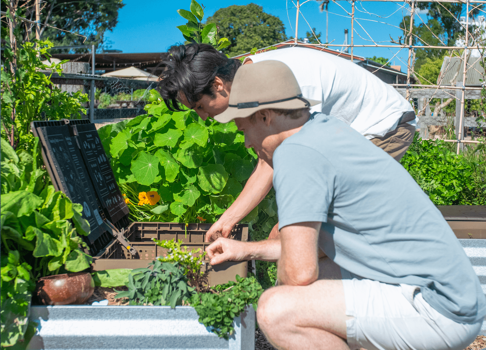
Query: Give the true size of the terracotta pot @ [65, 288] along its longest axis. Report lengths in centimeters. No need to be exact.
Result: Maybe 19 cm.
Query: What is the depth value of the compost bin lid @ [83, 174], in centimeters? No need to be exact.
Result: Approximately 242 cm.
Query: I need the actual distance from the terracotta pot @ [65, 288] to the compost bin lid @ [83, 174], not the on-screen one. Report lengths in centimeters. No need to be exact.
Result: Looks like 59 cm.
Query: If I'm looking through this camera, how far away is the terracotta pot @ [65, 288], in centimeters? No need to be exact.
Result: The depth is 197 cm.
